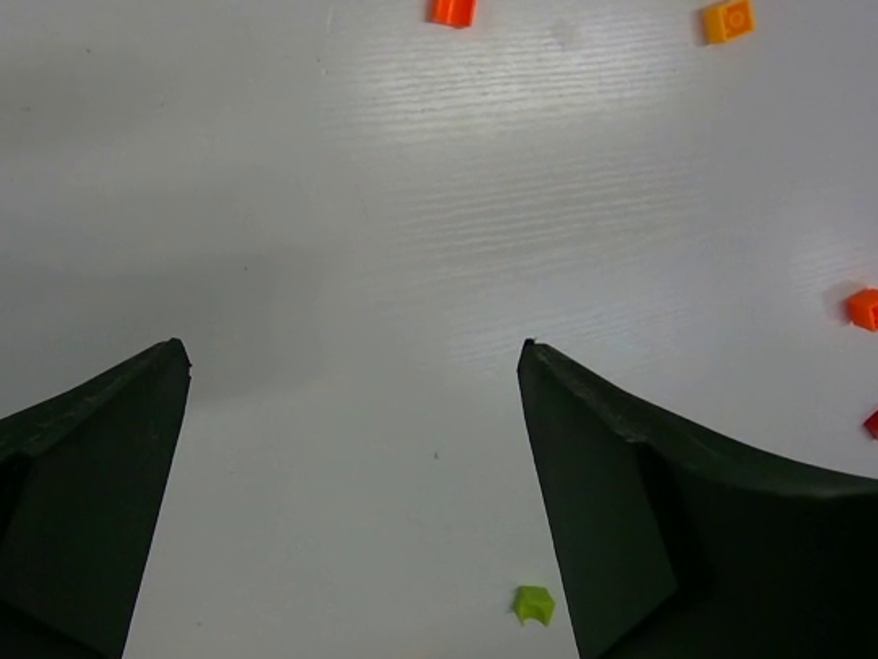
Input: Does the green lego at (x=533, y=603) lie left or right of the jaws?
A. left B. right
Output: B.
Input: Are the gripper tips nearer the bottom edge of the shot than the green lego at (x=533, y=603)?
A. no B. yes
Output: A.
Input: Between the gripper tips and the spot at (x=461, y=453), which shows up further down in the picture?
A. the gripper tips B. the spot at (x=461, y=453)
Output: B.
